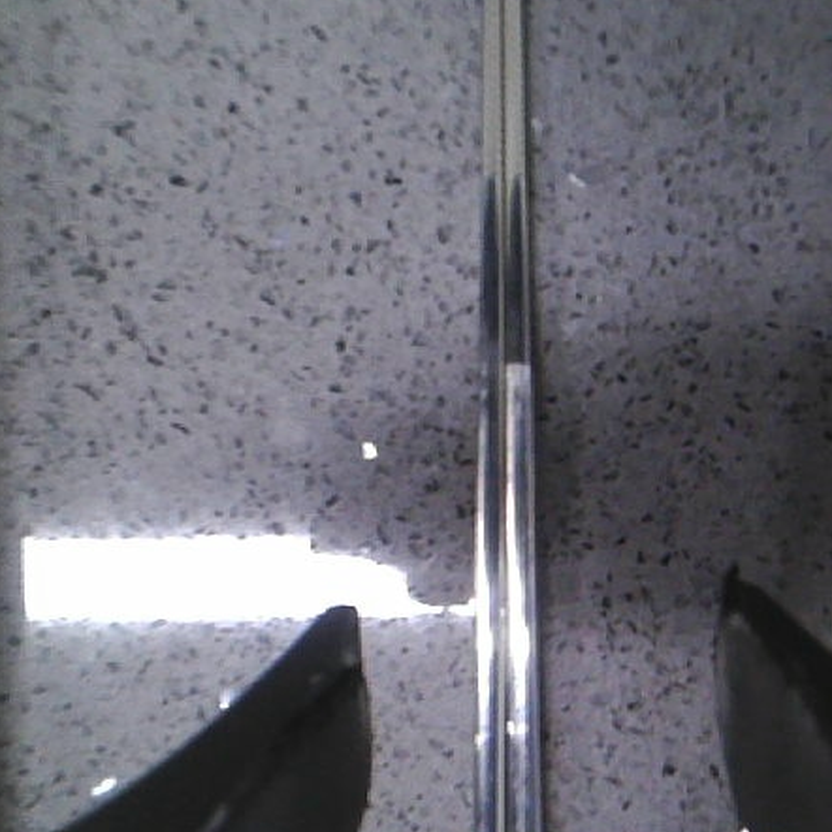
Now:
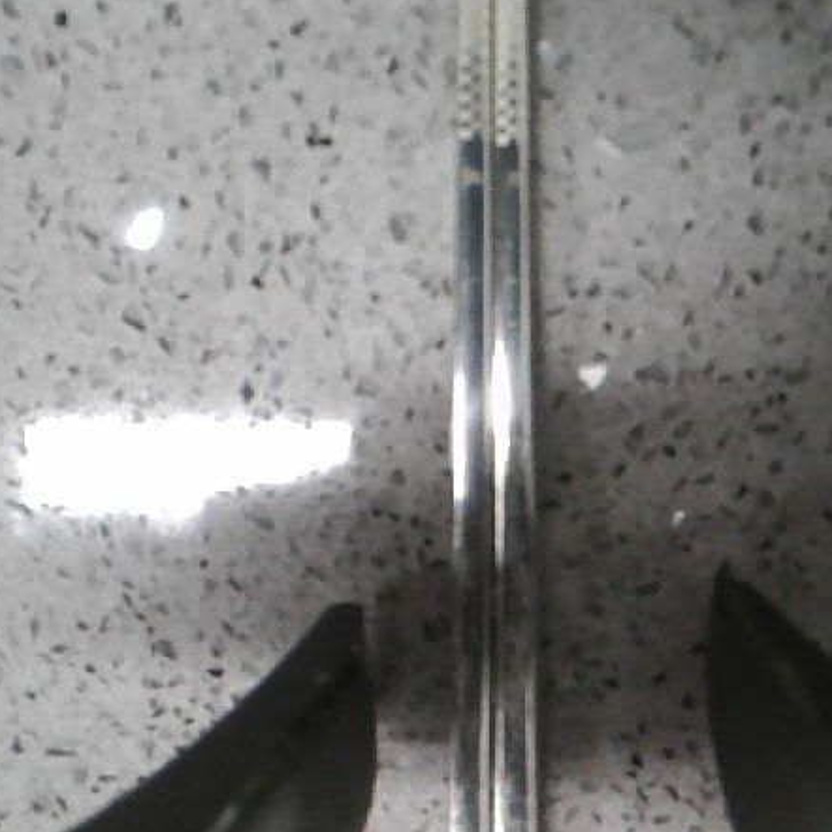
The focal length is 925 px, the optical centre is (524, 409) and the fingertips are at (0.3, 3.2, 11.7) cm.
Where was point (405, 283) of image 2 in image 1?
[447, 269]
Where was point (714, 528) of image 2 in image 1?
[654, 431]
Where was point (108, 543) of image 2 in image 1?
[240, 452]
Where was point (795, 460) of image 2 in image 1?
[704, 382]
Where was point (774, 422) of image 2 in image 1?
[689, 357]
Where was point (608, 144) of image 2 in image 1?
[576, 179]
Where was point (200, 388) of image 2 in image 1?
[309, 343]
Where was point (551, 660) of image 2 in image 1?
[546, 530]
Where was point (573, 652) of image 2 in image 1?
[561, 524]
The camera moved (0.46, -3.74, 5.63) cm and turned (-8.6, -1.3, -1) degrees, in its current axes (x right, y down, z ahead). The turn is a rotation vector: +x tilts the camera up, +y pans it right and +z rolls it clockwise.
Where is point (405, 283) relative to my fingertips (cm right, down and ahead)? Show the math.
In image 1: (447, 269)
Lens distortion: small
With the camera's turn undone = (447, 269) rotated by (8.6, 1.3, 1) degrees = (470, 122)
Shift in y = 122 - 283 = -161 px
Pixels from centre = 122 - 409 = -287 px
Depth = (focal length · move down - pixels from centre · move ahead) / shift = (925 · (-3.74) - (-287) · 5.63) / (-161) = (-3459.5 - (-1615.81)) / (-161) = -1843.69 / (-161) = 11.5 cm
Right of the camera = (x - centre x) · depth / focal length = (405 - 524) · 11.5 / 925 = -1.5 cm
Down from the camera = (y - centre y) · depth / focal length = (283 - 409) · 11.5 / 925 = -1.6 cm
From the fingertips = (right, down, depth) - fingertips = (-1.5, -1.6, 11.5) - (0.3, 3.2, 11.7) = (-1.8, -4.8, -0.2) cm
Between the fingers? no
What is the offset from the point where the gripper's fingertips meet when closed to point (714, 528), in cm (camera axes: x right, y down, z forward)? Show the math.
In image 1: (654, 431)
Lens distortion: small
With the camera's turn undone = (654, 431) rotated by (8.6, 1.3, 1) degrees = (677, 294)
Shift in y = 294 - 528 = -234 px
Pixels from centre = 294 - 409 = -115 px
Depth = (focal length · move down - pixels from centre · move ahead) / shift = (925 · (-3.74) - (-115) · 5.63) / (-234) = (-3459.5 - (-647.45)) / (-234) = -2812.05 / (-234) = 12.0 cm
Right of the camera = (x - centre x) · depth / focal length = (714 - 524) · 12.0 / 925 = 2.5 cm
Down from the camera = (y - centre y) · depth / focal length = (528 - 409) · 12.0 / 925 = 1.5 cm
From the fingertips = (right, down, depth) - fingertips = (2.5, 1.5, 12.0) - (0.3, 3.2, 11.7) = (2.2, -1.7, 0.3) cm
Between the fingers? maybe
